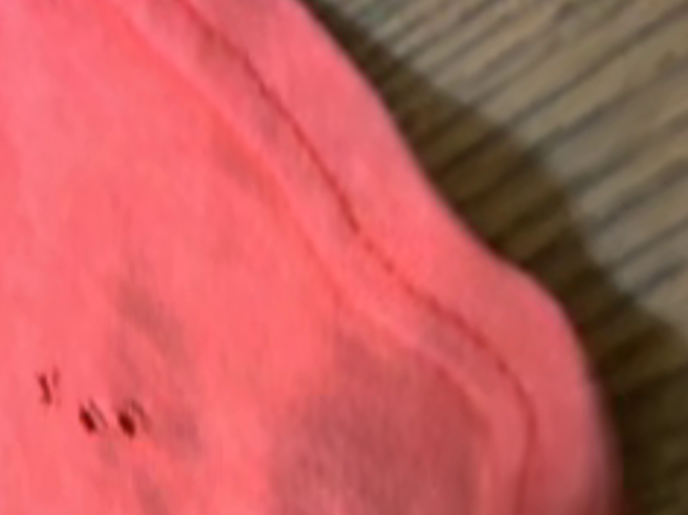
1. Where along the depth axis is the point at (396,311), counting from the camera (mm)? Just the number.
97
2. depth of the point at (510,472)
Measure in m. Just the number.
0.09
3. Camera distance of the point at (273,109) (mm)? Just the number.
102
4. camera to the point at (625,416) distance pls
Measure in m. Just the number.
0.09
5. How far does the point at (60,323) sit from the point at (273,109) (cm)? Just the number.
4
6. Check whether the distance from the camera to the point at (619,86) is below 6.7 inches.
yes
